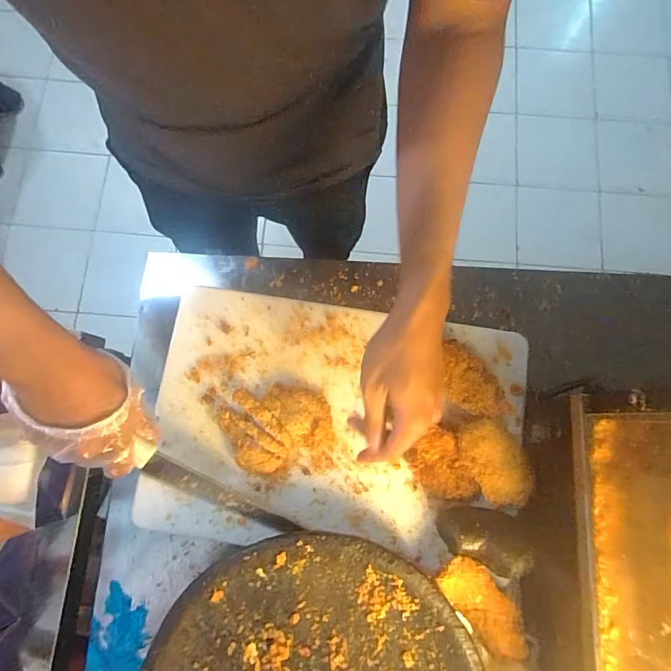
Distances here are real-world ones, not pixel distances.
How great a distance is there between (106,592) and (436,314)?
485 mm

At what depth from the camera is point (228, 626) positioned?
41.7 cm

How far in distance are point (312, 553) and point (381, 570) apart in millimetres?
73

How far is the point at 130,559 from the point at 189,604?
112mm

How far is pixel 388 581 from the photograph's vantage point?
0.42 meters

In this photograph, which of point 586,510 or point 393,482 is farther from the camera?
point 393,482

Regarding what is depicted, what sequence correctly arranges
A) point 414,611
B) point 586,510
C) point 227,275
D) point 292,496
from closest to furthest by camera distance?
point 586,510
point 414,611
point 292,496
point 227,275

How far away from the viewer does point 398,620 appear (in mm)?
425

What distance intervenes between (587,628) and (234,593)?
32.9 cm

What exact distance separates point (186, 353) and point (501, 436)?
0.39 meters

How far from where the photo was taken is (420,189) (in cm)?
34.3

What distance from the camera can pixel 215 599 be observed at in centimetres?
40.5

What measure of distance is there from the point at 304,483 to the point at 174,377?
0.21 m

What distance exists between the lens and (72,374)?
0.35 meters

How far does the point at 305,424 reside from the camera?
0.48m

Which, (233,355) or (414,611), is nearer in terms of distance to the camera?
(414,611)

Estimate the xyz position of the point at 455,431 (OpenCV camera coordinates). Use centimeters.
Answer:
(14.0, 11.2, 48.0)

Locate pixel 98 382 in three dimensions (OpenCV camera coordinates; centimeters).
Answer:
(-21.1, 4.2, 36.8)

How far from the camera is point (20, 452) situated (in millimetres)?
471

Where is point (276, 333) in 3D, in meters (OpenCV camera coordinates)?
(-0.076, -0.003, 0.530)

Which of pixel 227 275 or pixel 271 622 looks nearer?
pixel 271 622

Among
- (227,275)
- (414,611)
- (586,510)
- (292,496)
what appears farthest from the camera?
(227,275)

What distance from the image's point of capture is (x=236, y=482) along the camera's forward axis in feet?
1.62
